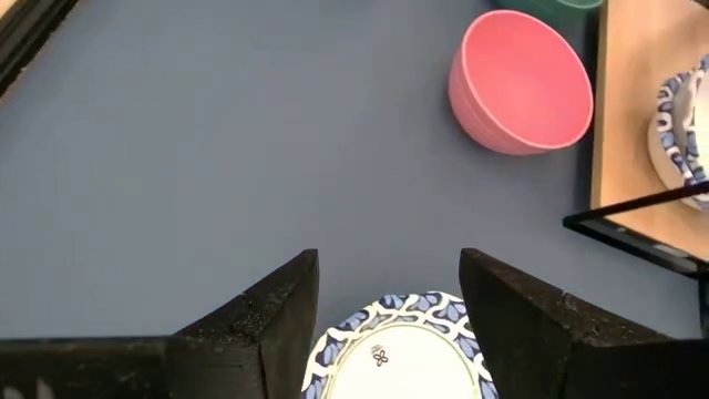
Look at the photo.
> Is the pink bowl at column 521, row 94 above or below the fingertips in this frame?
above
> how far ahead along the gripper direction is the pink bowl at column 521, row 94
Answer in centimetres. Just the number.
33.7
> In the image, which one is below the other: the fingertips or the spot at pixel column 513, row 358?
the spot at pixel column 513, row 358
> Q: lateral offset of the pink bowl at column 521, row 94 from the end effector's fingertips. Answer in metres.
0.179 right
